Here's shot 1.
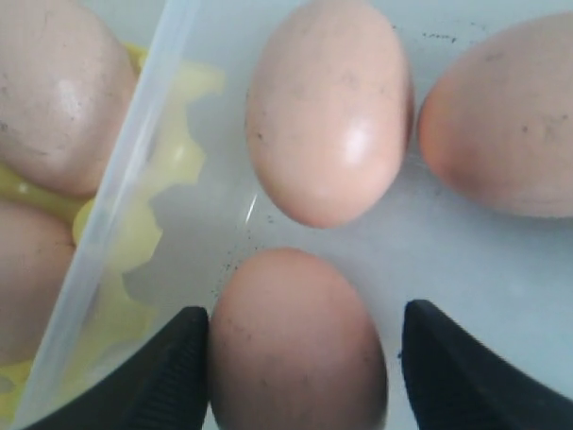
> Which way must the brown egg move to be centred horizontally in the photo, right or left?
left
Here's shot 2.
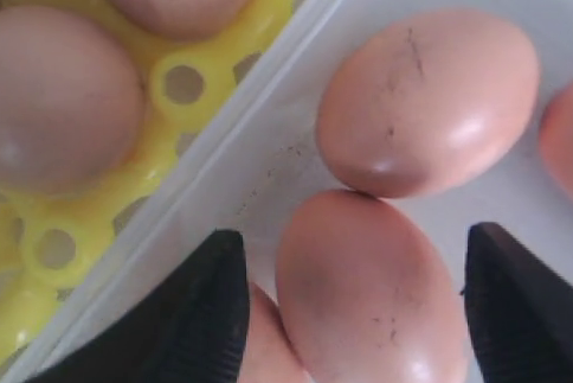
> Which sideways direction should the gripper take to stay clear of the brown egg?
right
